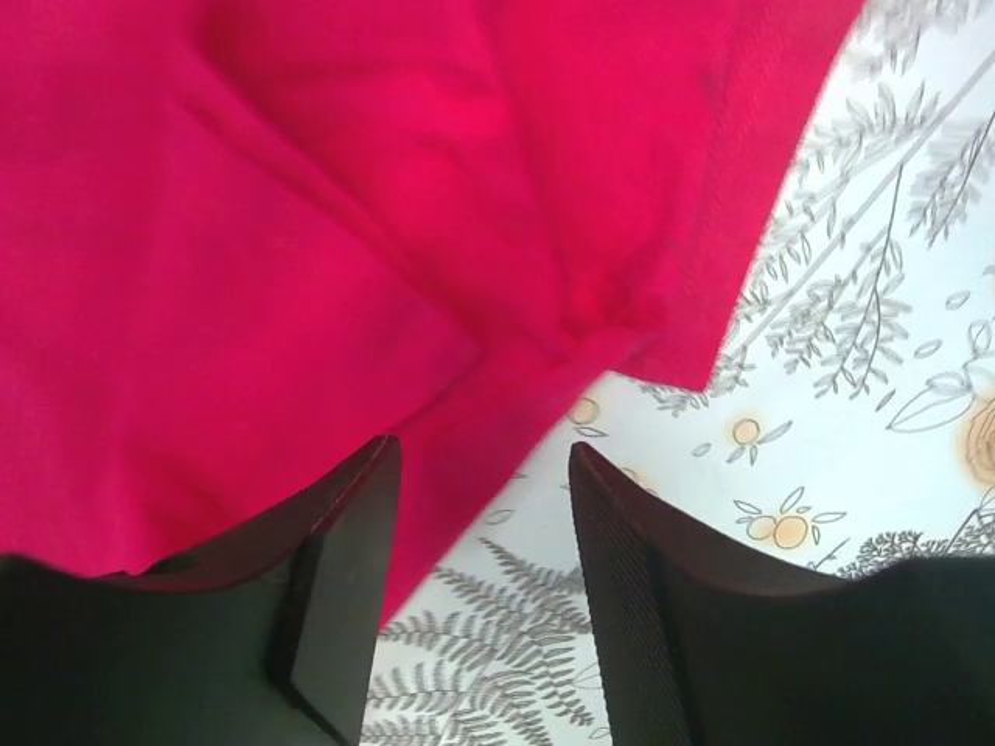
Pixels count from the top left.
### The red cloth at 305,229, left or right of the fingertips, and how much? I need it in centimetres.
Left by 4.8 centimetres

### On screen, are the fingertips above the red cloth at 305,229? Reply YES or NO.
NO

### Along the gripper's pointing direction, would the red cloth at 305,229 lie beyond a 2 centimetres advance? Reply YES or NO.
YES

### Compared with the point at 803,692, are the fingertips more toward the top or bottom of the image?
Top

